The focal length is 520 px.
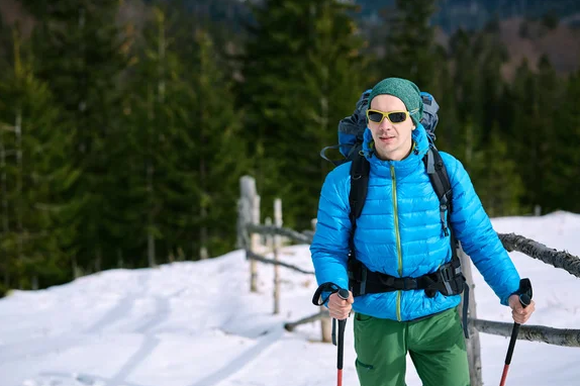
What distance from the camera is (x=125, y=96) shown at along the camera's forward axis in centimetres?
2650

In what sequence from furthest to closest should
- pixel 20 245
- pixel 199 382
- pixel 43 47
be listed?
pixel 43 47 > pixel 20 245 > pixel 199 382

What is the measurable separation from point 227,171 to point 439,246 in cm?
1872

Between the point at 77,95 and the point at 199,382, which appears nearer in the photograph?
the point at 199,382

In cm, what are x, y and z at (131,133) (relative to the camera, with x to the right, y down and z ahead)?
(-695, -260, 2305)

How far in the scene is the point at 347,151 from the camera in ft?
9.35

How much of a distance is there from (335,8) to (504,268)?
25018 millimetres

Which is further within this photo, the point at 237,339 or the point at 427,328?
the point at 237,339

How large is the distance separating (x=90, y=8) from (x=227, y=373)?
84.4 feet

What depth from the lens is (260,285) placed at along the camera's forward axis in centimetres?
899

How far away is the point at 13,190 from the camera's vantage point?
20.1 metres

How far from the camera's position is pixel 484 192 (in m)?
34.9

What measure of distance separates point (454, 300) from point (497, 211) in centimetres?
3245

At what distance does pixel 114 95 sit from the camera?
2599cm

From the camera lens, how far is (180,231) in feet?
74.3

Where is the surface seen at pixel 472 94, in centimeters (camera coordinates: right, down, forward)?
(2306, -1246, 6607)

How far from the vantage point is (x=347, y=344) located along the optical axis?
17.7 ft

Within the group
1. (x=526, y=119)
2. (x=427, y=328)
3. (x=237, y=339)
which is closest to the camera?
(x=427, y=328)

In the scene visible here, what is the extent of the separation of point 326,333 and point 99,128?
74.4 ft

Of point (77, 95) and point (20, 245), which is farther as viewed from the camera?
point (77, 95)

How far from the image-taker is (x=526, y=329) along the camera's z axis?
3108 mm

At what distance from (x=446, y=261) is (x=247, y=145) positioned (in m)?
22.1

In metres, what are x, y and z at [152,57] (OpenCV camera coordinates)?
(-6.51, -6.41, 24.73)
